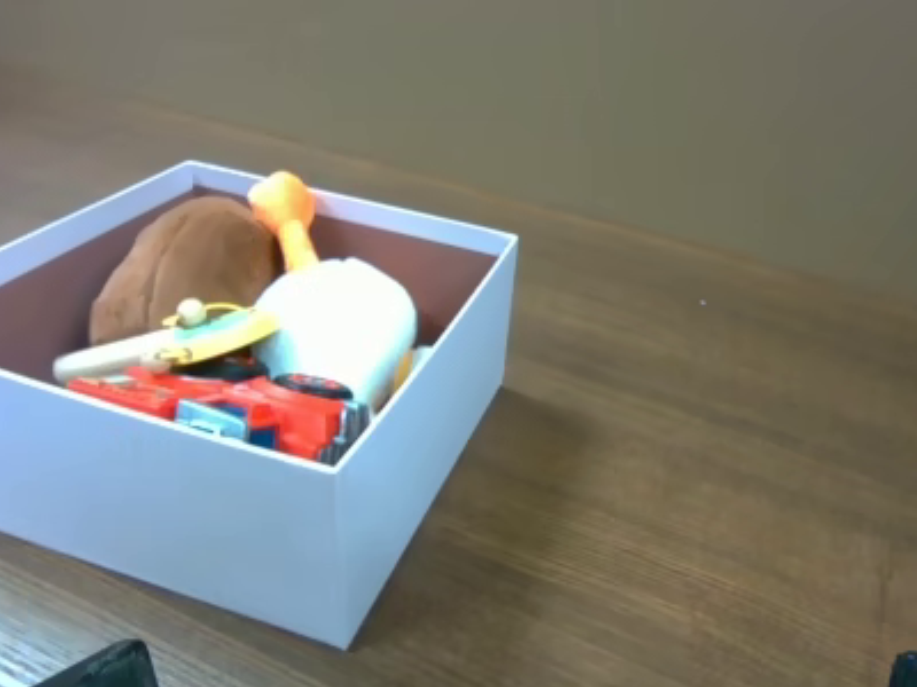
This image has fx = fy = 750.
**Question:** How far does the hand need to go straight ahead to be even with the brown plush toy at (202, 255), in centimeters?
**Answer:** Roughly 25.4cm.

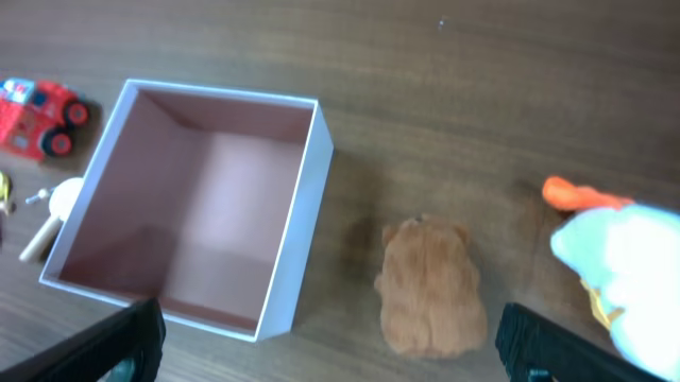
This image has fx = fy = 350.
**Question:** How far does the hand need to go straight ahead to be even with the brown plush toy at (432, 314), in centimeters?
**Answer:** Roughly 11.3cm.

